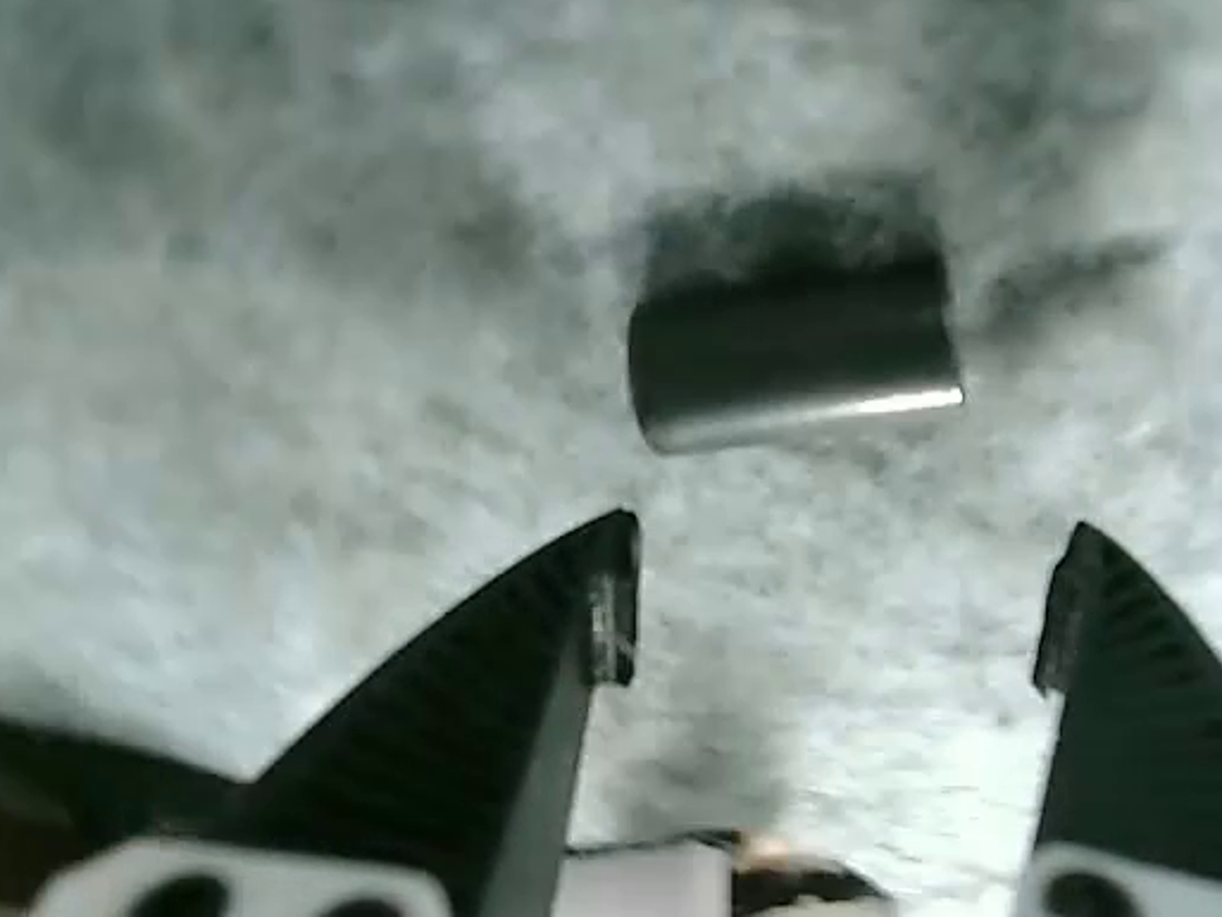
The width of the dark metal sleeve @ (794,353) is 1.8 cm.
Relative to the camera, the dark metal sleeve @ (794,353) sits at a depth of 11.9 cm.
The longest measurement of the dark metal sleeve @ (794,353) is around 3.6 cm.
